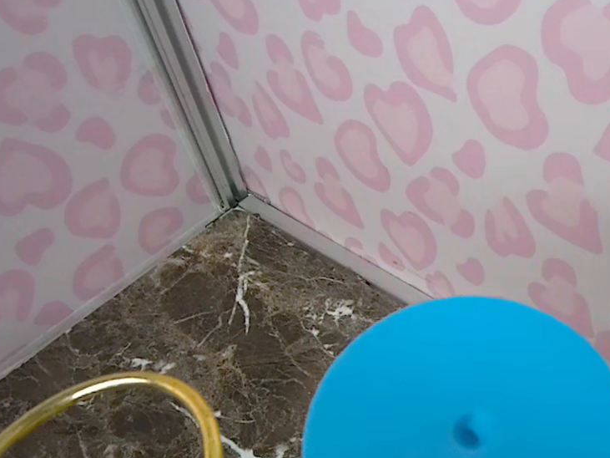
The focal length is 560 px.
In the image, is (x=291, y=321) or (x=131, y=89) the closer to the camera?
(x=291, y=321)

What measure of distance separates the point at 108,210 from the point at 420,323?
63.3 centimetres

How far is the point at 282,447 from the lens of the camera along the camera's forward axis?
1.681 ft

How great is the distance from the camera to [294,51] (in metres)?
0.555

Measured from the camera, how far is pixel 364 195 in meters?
0.602

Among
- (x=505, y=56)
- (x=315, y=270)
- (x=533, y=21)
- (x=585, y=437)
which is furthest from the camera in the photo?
(x=315, y=270)

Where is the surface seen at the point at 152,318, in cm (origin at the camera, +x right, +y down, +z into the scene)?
(-14.5, 9.0, 65.9)

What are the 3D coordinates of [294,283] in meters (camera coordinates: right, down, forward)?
(-0.006, 0.057, 0.647)

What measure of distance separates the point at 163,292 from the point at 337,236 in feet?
0.628

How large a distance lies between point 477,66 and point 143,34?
1.296ft

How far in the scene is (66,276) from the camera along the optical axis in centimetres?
73.4

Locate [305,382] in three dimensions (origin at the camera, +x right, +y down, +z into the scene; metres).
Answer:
(0.003, 0.137, 0.554)

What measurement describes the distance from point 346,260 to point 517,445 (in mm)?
545

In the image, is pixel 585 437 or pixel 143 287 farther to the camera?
pixel 143 287

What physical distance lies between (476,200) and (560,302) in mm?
114

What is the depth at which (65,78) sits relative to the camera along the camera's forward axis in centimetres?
66.0

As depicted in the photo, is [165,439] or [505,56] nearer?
[505,56]

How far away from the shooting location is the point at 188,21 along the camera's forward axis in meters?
0.669

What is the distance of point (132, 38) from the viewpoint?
0.682m

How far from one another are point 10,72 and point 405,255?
385 mm

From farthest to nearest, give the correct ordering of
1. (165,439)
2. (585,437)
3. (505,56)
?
1. (165,439)
2. (505,56)
3. (585,437)

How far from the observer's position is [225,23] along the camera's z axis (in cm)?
61.7

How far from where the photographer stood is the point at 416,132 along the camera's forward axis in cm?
48.5
